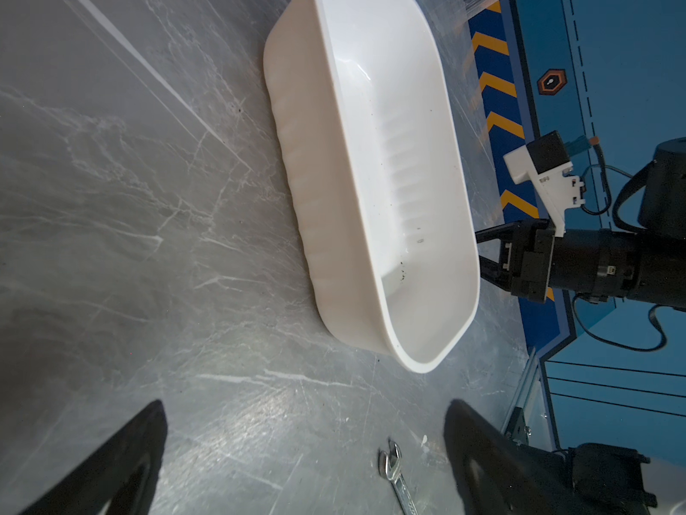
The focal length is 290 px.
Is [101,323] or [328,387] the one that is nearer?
[101,323]

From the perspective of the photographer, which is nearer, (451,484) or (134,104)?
(134,104)

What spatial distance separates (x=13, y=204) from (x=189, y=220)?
2.56 inches

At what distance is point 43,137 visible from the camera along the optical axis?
10.1cm

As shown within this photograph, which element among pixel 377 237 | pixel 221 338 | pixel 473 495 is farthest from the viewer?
pixel 377 237

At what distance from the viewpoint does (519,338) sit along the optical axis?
623mm

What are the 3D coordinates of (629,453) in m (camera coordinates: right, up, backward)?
(0.356, -0.231, -0.413)

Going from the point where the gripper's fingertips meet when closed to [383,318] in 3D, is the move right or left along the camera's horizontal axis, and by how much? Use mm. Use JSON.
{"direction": "right", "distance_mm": 32}

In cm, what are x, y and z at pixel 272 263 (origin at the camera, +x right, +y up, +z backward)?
(-4.6, -0.4, -18.0)

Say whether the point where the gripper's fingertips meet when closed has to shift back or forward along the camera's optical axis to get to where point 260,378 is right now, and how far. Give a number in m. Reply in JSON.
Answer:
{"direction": "forward", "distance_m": 0.072}

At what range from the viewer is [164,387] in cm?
12.7

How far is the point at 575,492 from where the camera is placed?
0.401 meters

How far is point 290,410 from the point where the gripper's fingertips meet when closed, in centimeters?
9.8

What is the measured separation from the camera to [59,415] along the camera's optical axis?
0.322ft

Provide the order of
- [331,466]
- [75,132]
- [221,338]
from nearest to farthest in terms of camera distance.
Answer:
[75,132], [221,338], [331,466]

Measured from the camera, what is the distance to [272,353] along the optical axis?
0.174 meters

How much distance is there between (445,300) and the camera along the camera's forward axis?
267 mm

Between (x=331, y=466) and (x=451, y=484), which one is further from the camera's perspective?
(x=451, y=484)

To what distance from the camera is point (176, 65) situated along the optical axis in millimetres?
145

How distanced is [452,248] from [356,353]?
131 millimetres

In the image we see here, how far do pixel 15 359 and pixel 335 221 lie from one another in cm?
14.5

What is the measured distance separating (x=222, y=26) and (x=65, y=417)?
0.206 meters

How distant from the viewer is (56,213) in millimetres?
102

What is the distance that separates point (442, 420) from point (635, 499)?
0.786 feet

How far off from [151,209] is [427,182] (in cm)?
23.7

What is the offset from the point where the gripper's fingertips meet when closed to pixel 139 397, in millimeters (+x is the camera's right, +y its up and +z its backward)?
(-78, -9, -25)

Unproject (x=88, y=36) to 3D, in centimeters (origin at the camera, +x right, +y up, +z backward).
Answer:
(-11.5, 9.3, -11.6)
